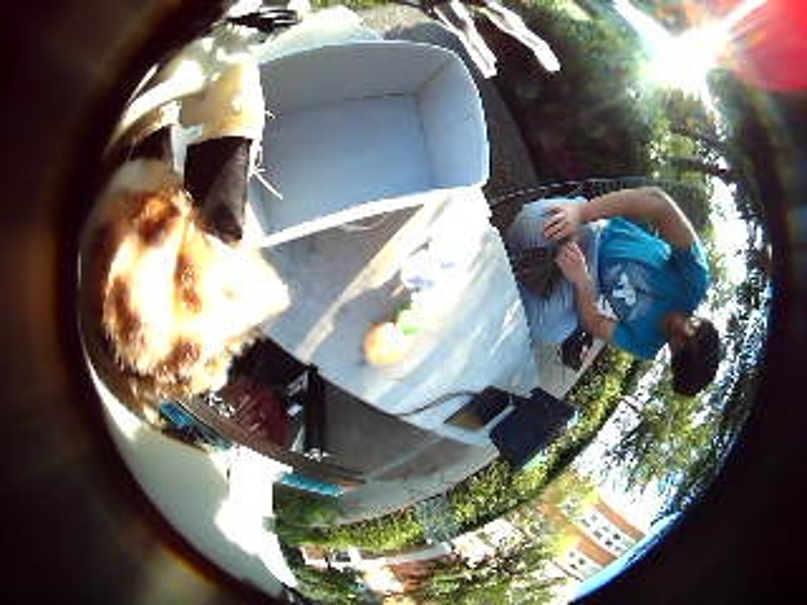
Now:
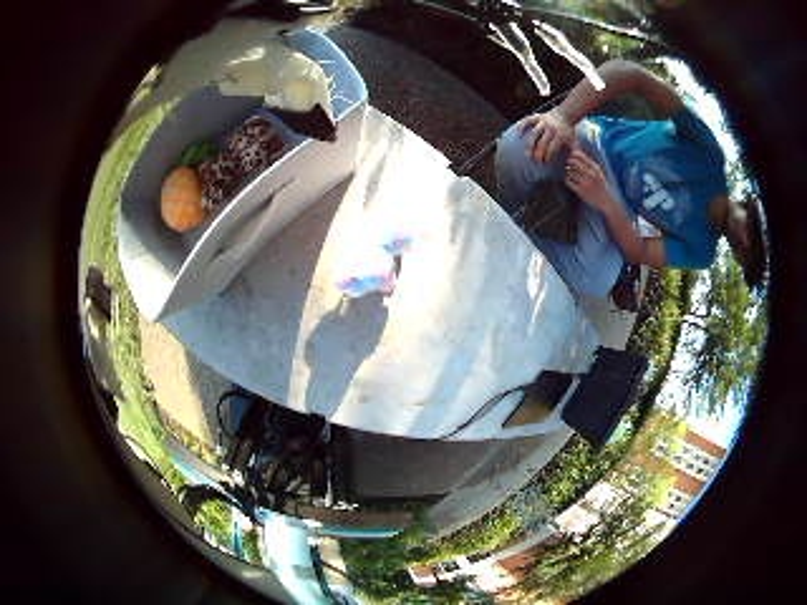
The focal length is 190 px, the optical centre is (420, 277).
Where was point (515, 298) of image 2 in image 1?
[492, 324]
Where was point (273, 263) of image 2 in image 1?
[345, 236]
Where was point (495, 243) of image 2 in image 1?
[495, 282]
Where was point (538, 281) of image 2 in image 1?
[511, 317]
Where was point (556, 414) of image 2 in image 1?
[485, 431]
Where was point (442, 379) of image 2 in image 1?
[422, 364]
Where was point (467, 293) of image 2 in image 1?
[464, 309]
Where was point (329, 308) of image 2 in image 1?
[374, 286]
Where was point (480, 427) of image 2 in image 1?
[428, 416]
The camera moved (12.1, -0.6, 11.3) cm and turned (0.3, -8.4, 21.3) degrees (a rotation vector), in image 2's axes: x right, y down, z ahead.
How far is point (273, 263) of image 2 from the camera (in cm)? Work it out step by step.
In image 1: (345, 236)
Lens distortion: too large to triangulate
Estimated depth ≈ 25.2 cm
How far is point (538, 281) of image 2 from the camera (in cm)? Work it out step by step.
In image 1: (511, 317)
Lens distortion: too large to triangulate
Estimated depth ≈ 45.0 cm
